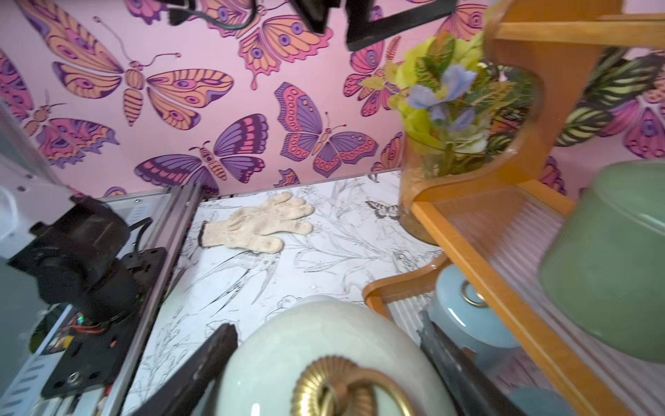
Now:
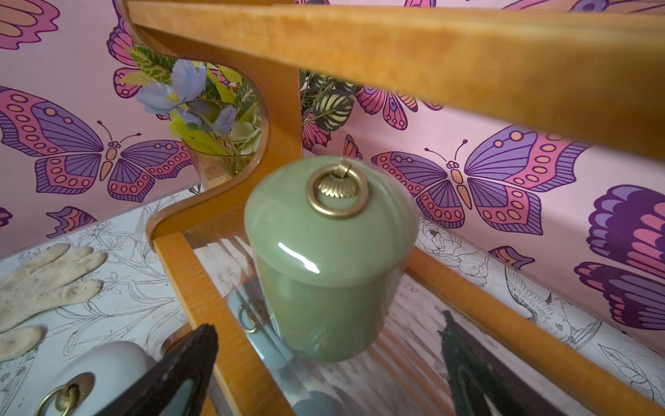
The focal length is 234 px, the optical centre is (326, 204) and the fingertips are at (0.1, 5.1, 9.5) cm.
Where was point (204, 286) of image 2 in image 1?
[466, 246]
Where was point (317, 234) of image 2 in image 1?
out of view
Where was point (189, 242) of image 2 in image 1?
[440, 212]
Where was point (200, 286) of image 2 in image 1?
[464, 245]
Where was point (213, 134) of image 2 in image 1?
[447, 131]
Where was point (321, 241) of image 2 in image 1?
out of view
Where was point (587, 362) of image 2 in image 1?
out of view
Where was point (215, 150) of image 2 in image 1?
[439, 145]
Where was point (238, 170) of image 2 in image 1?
[449, 165]
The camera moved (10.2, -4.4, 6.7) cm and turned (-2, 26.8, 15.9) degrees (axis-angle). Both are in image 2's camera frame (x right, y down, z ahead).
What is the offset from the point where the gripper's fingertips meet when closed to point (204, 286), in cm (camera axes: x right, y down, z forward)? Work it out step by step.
Match in image 1: (466, 246)
Lens distortion: small
Without the rotation = (466, 246) rotated by (2, -26.8, -15.9) degrees = (348, 212)
Disparity in x = 348 - 204 = 144 px
Pixels from centre = 348 - 326 = 22 px
Depth = (focal length × move right - pixels from centre × move ahead) / disparity = (234 × 10.2 - 22 × 6.7) / 144 = (2386.8 - 147.4) / 144 = 2239.4 / 144 = 15.6 cm
Right of the camera ≈ -8.1 cm
Down from the camera ≈ 5.1 cm
From the fingertips = (right, down, depth) - fingertips = (-8.1, 5.1, 15.6) - (0.1, 5.1, 9.5) = (-8.2, 0.0, 6.1) cm
Between the fingers? no
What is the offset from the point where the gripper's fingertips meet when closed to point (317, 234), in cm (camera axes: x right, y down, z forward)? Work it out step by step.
Match in image 1: out of view, so can't triangulate
Depth by eye ≈ 8.8 cm
Right of the camera = (x - centre x) × depth / focal length = (317 - 326) × 8.8 / 234 = -0.3 cm
Down from the camera = (y - centre y) × depth / focal length = (234 - 204) × 8.8 / 234 = 1.1 cm
From the fingertips = (right, down, depth) - fingertips = (-0.3, 1.1, 8.8) - (0.1, 5.1, 9.5) = (-0.4, -4.0, -0.7) cm
Between the fingers? no
